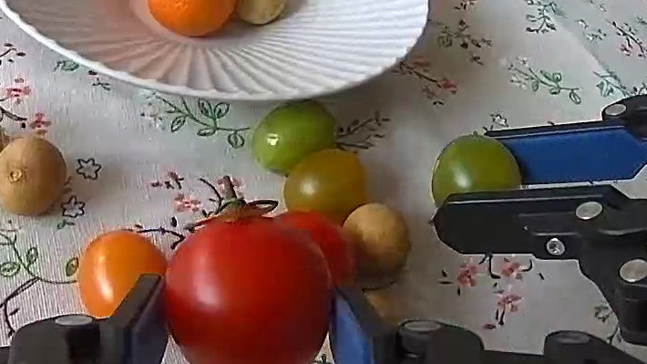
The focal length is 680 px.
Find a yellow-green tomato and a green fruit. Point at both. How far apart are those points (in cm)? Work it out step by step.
Yellow-green tomato: at (323, 182), depth ≈ 24.2 cm
Green fruit: at (294, 136), depth ≈ 25.7 cm
Gap in the image plane ≈ 1.9 cm
Depth gap = 25.7 − 24.2 = 1.5 cm
Distance = √(gap in the image plane² + depth gap²) = √(1.9² + 1.5²) = 2.4 cm
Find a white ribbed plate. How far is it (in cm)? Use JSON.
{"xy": [341, 51], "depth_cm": 28.5}
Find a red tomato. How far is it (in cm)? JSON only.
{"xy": [248, 306], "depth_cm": 13.1}
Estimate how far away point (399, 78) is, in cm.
32.1
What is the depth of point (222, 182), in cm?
26.1
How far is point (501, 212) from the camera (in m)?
0.165
